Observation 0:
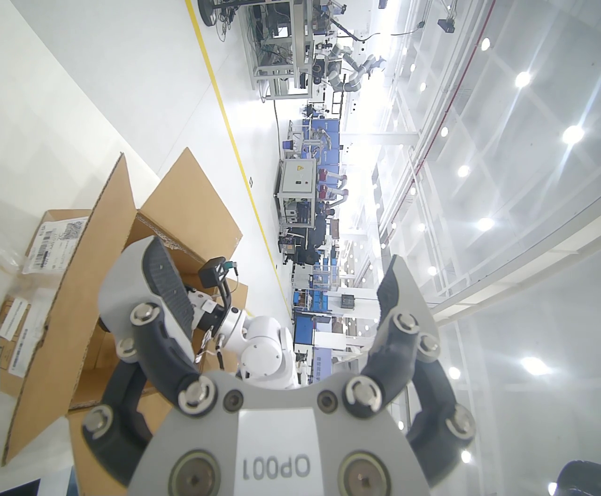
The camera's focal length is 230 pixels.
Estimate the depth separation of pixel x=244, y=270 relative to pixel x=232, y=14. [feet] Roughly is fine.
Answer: 3
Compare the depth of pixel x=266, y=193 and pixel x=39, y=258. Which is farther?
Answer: pixel x=266, y=193
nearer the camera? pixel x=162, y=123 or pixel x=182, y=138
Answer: pixel x=162, y=123
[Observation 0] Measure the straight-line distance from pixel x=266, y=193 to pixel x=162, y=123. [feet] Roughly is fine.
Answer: 9
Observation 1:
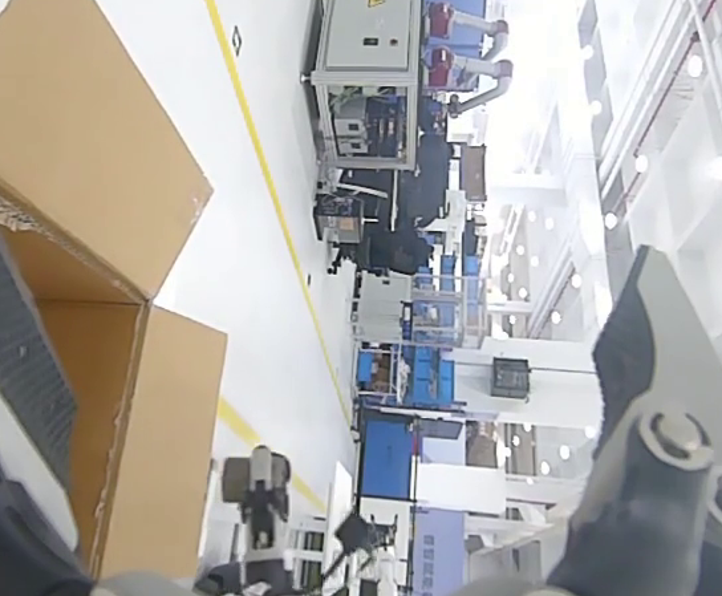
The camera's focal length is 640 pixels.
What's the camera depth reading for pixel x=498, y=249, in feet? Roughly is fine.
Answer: 25
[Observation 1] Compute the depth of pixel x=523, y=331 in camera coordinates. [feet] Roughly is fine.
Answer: 26
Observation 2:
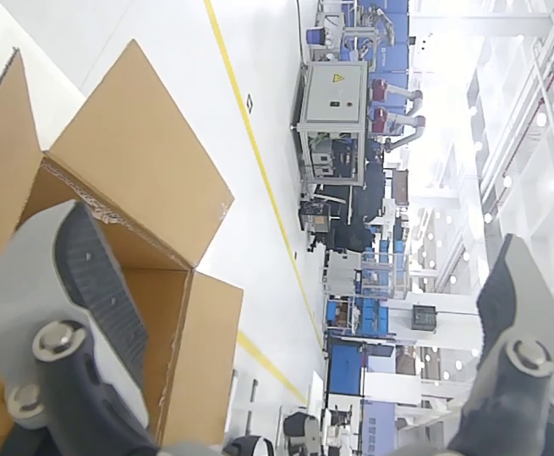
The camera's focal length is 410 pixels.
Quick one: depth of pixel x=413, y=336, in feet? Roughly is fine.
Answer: 24
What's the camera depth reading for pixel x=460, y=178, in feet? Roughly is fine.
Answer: 24
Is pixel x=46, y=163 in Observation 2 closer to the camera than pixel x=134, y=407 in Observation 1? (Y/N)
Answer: Y
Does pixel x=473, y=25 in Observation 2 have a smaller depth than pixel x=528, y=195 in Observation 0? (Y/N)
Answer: N
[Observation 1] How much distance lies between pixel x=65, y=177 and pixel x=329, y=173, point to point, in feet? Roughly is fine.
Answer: 18
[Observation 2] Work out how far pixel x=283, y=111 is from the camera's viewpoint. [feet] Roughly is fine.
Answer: 14
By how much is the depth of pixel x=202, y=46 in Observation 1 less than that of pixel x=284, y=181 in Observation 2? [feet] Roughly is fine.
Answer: 6
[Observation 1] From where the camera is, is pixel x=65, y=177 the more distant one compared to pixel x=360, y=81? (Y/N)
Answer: N
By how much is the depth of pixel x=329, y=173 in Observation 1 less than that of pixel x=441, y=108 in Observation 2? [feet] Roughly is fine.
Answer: 5
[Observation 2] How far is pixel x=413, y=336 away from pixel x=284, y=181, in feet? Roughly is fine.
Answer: 15
